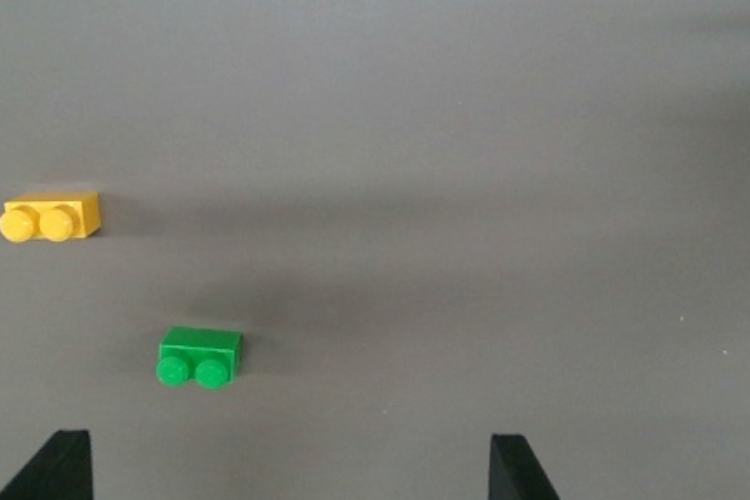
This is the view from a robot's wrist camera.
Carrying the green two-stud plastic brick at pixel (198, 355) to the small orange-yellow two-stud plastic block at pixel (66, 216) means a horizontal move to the left in the frame.
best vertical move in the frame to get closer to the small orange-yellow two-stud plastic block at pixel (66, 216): up
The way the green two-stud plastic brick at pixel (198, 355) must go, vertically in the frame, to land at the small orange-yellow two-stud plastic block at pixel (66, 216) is up.
